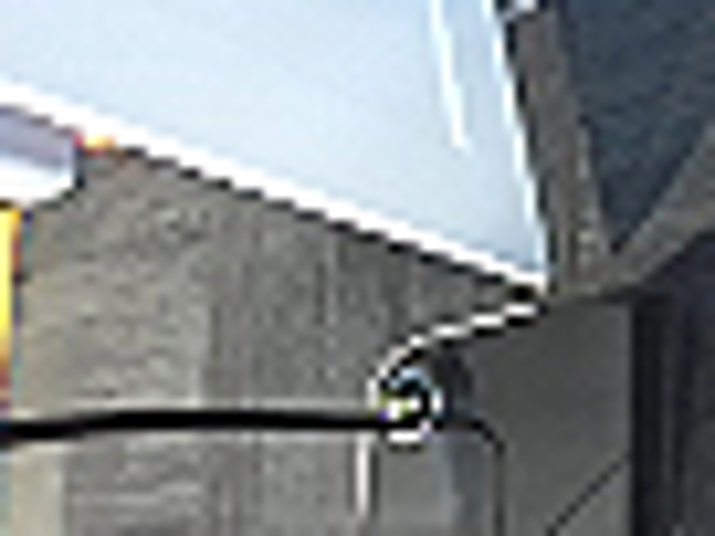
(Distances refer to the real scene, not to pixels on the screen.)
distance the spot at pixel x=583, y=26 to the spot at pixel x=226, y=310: 62 cm
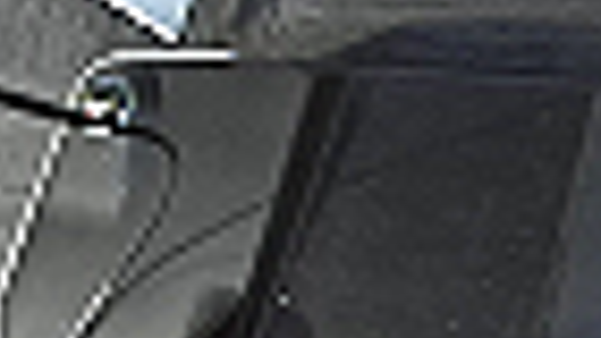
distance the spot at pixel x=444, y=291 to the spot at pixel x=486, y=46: 37 cm
